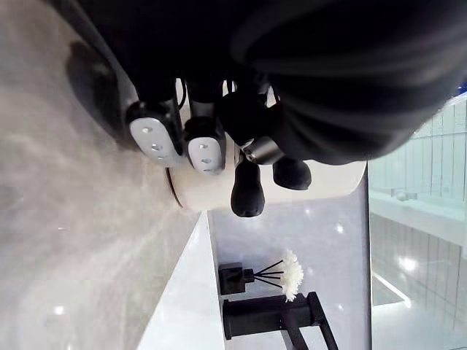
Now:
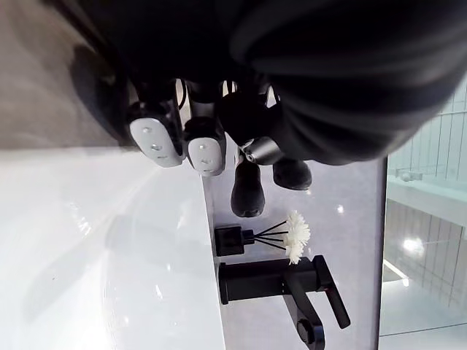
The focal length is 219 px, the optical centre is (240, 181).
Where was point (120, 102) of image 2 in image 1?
on the gripper
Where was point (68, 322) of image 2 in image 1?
out of view
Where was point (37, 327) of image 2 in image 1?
out of view
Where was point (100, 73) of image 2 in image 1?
on the gripper
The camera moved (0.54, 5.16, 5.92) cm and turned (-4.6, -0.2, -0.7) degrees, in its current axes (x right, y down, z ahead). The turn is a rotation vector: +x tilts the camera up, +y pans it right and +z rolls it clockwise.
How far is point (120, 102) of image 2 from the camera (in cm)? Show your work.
Same point in image 1: it moves with the camera, so can't triangulate
Depth by eye ≈ 11.3 cm
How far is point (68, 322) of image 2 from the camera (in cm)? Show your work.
Same point in image 1: out of view, so can't triangulate
Depth by eye ≈ 20.2 cm
